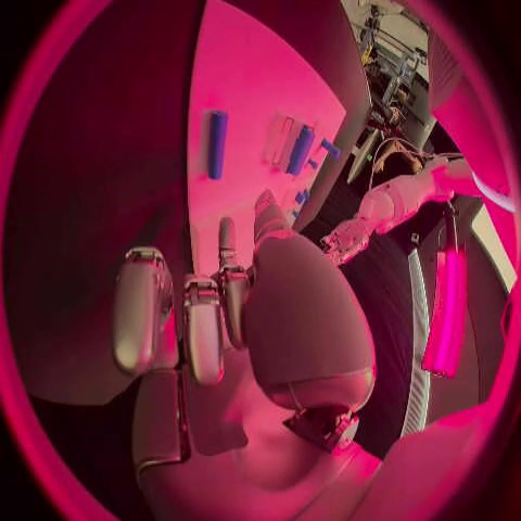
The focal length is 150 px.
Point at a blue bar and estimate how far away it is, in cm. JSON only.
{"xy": [217, 119], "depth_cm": 9.1}
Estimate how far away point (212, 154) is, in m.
0.11
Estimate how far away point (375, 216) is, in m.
0.31
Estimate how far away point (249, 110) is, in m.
0.12
